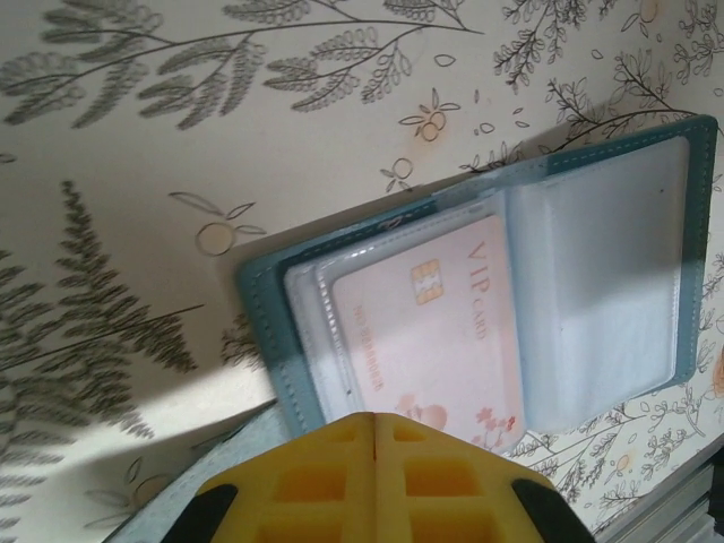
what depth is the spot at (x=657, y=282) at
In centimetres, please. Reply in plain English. The camera sees the spot at (x=657, y=282) at a depth of 15.2 cm.
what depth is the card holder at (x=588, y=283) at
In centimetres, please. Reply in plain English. The camera sees the card holder at (x=588, y=283) at a depth of 13.9 cm.
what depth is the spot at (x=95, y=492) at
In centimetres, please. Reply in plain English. The camera sees the spot at (x=95, y=492) at a depth of 10.4 cm.
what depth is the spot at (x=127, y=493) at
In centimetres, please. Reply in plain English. The camera sees the spot at (x=127, y=493) at a depth of 10.8 cm.
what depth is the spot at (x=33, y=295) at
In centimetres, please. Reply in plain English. The camera sees the spot at (x=33, y=295) at a depth of 8.8 cm.
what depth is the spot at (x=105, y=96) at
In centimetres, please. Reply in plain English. The camera sees the spot at (x=105, y=96) at a depth of 8.5 cm.
